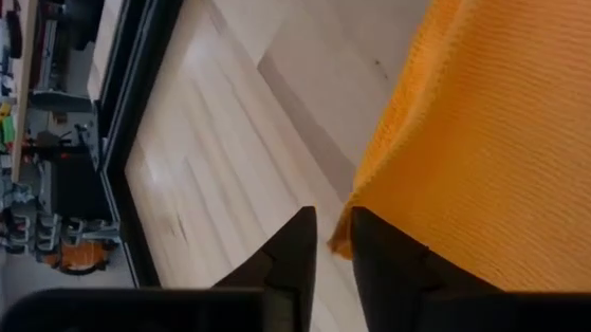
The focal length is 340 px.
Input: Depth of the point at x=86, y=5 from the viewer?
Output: 1.850 meters.
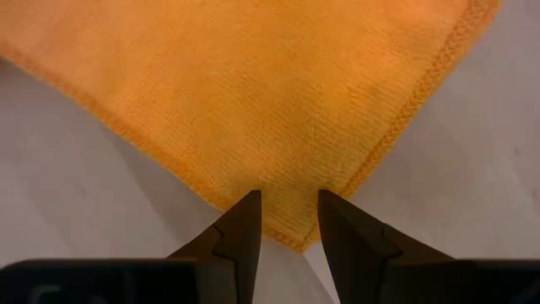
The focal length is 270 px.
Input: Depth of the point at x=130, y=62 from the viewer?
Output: 0.116 meters.
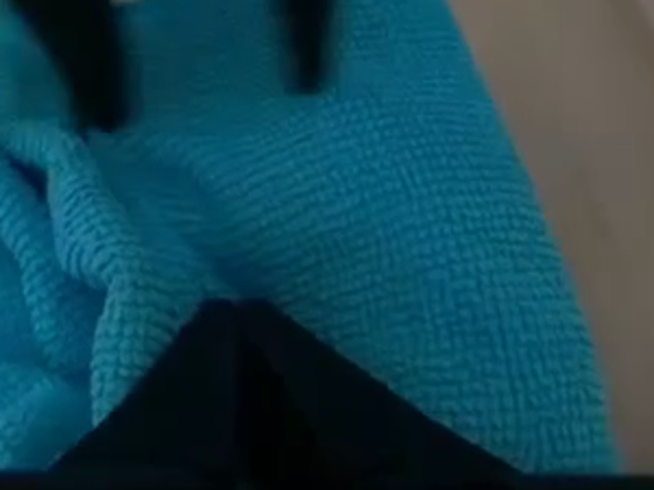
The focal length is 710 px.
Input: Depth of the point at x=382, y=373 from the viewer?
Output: 0.106 meters.
